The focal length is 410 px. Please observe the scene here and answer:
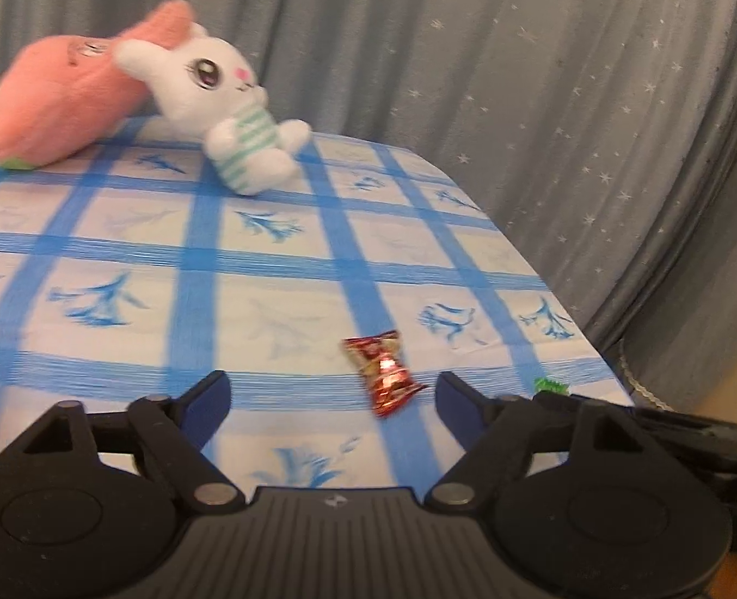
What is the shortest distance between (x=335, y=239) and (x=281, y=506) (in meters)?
0.30

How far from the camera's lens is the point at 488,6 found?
525 millimetres

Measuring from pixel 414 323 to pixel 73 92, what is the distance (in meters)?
0.35

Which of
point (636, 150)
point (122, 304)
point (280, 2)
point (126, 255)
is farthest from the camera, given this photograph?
point (636, 150)

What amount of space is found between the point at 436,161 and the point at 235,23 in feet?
1.40

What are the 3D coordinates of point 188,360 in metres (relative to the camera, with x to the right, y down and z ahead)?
(-0.098, 0.035, 0.207)

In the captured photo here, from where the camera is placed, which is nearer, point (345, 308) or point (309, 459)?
point (309, 459)

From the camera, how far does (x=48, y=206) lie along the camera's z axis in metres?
0.26

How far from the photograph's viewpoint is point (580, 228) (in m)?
0.92

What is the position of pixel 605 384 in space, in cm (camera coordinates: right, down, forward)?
(20.6, 7.5, 30.4)

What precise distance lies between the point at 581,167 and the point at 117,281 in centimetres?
94.7

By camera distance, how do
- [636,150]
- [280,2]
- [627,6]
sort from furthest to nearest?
1. [636,150]
2. [627,6]
3. [280,2]

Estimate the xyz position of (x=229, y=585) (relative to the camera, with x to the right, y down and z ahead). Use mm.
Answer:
(-17, 38, 41)

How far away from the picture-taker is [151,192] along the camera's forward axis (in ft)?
1.04

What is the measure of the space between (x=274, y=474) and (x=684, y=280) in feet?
3.92

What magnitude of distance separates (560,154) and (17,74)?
97.5 centimetres

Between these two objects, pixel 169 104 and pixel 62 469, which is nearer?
pixel 62 469

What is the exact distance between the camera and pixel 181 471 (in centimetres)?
6.5

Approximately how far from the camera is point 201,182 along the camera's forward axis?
353mm

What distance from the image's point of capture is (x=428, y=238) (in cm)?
39.3

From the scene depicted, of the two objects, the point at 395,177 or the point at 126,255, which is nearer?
the point at 126,255

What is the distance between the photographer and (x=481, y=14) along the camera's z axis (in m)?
0.54

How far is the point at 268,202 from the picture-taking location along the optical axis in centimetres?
36.1
